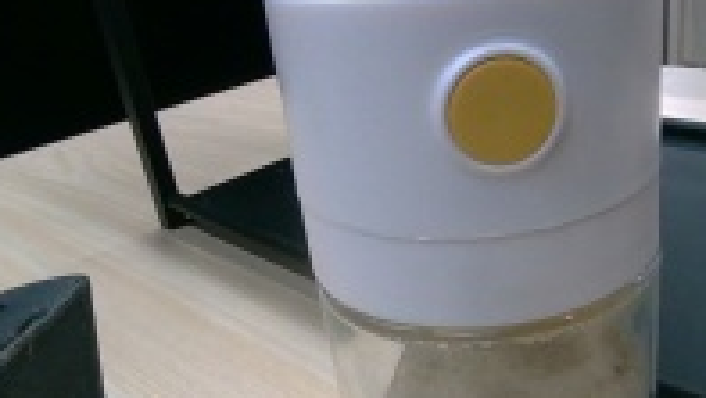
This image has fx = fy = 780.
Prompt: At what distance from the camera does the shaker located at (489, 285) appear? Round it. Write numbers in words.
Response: Five inches.

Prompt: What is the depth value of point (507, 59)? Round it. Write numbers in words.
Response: Four inches.

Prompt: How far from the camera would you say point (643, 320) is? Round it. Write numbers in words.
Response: Six inches.

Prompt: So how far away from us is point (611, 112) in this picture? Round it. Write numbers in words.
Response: Five inches.

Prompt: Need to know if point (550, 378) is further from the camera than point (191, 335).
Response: No.

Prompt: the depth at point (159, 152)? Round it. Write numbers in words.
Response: Seventeen inches.

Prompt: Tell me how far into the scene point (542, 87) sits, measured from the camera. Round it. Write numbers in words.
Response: Four inches.

